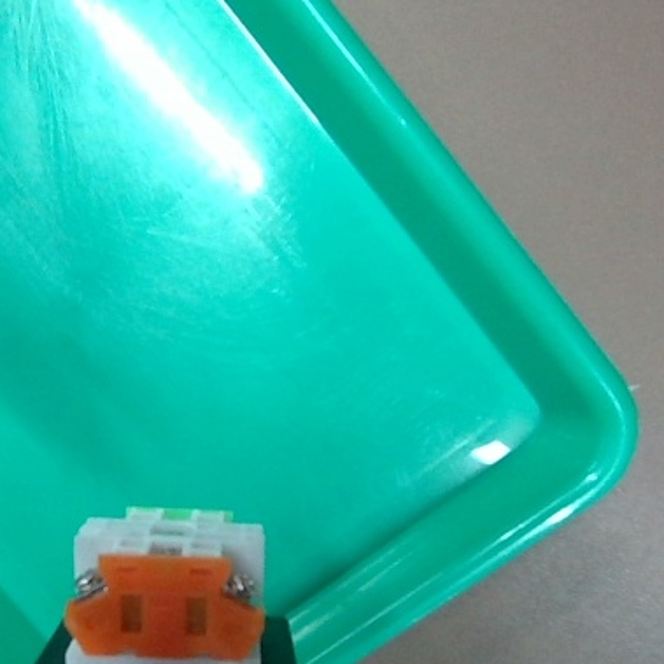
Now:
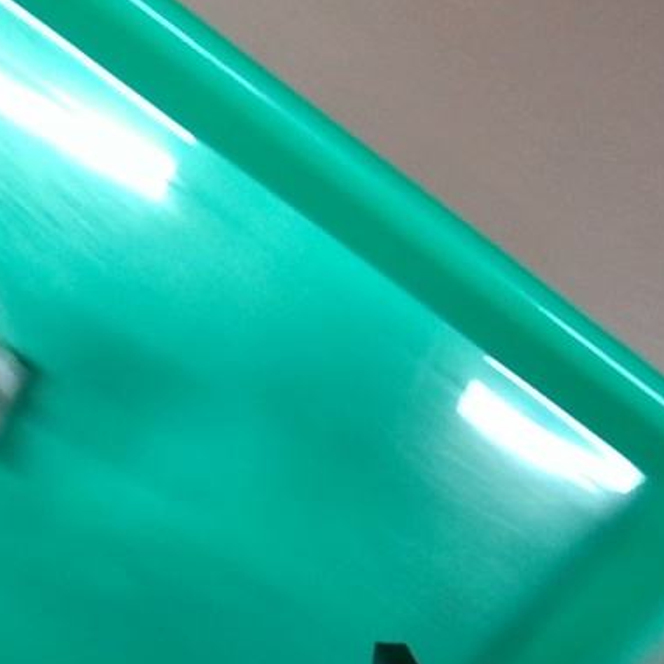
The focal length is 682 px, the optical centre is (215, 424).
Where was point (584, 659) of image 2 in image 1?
[445, 560]
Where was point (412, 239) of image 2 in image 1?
[380, 127]
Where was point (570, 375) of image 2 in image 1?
[491, 291]
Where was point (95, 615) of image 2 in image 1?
[38, 411]
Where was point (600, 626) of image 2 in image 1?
[467, 535]
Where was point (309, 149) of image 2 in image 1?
[312, 27]
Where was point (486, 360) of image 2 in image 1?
[428, 269]
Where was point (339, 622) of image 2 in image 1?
[243, 478]
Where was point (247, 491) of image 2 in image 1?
[195, 332]
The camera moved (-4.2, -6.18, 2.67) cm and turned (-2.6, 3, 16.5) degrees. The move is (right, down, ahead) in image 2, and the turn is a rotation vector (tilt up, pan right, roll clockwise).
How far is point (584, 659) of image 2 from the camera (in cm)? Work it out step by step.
In image 1: (445, 560)
Lens distortion: small
Corrected for the turn = (445, 560) rotated by (2.6, -3, -16.5) degrees = (429, 462)
Parallax in y = 462 − 659 = -197 px
Pixels from centre = 462 − 424 = 38 px
Depth = (focal length × move down − pixels from centre × move ahead) ÷ parallax = (682 × (-6.18) − 38 × 2.67) ÷ (-197) = (-4214.76 − 101.46) ÷ (-197) = -4316.22 ÷ (-197) = 21.9 cm
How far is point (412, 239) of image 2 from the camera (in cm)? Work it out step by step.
In image 1: (380, 127)
Lens distortion: small
Corrected for the turn = (380, 127) rotated by (2.6, -3, -16.5) degrees = (250, 62)
Parallax in y = 62 − 239 = -177 px
Pixels from centre = 62 − 424 = -362 px
Depth = (focal length × move down − pixels from centre × move ahead) ÷ parallax = (682 × (-6.18) − (-362) × 2.67) ÷ (-177) = (-4214.76 − (-966.54)) ÷ (-177) = -3248.22 ÷ (-177) = 18.4 cm
